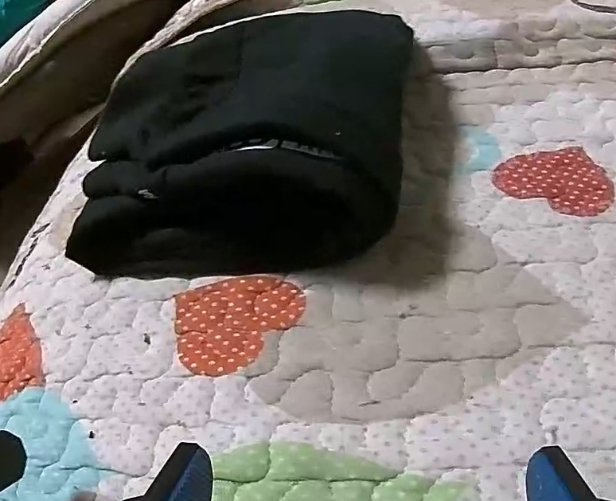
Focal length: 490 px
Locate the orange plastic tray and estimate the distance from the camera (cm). I don't see the orange plastic tray anywhere in the frame.
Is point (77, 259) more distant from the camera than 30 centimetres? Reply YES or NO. NO.
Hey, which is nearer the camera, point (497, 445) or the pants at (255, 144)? I'd say point (497, 445).
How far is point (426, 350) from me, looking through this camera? Its depth is about 17.5 centimetres.
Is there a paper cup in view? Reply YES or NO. NO.
